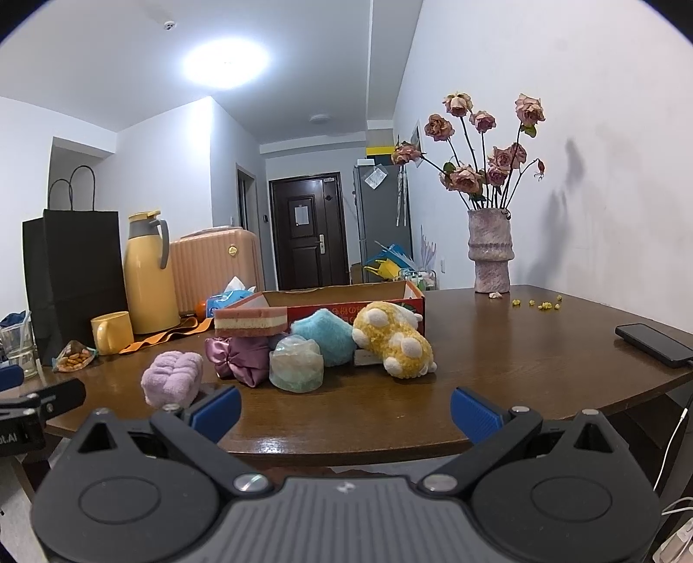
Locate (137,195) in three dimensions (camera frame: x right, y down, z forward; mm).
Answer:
(-2301, -1283, 2793)

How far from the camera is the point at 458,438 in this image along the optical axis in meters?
0.227

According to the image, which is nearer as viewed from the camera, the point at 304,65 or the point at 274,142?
the point at 304,65

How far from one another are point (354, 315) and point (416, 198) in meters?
2.649

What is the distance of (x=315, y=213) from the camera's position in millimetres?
4984

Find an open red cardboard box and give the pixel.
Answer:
(339, 296)

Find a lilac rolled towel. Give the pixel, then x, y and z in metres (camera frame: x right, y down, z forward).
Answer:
(173,381), at (-0.181, 0.071, 0.292)

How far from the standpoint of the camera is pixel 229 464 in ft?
0.202

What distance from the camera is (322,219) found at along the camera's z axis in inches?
196.88

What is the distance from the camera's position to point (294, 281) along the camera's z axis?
516.8cm

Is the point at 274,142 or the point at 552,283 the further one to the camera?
the point at 274,142

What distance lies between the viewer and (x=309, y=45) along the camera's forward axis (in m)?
2.049

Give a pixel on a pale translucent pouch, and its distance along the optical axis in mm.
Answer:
[297, 364], 335 mm

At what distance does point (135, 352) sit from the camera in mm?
545

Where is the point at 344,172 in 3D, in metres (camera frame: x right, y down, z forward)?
(-0.049, -2.261, 4.846)

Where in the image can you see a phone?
[653, 344]

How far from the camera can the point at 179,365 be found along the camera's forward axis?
0.323 m

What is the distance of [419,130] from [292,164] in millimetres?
3137

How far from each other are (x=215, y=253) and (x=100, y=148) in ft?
11.077

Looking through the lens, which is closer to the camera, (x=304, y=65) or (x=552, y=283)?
(x=552, y=283)

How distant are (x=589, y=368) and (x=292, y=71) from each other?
3.367 metres

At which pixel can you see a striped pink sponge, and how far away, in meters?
(250,321), 0.350 meters
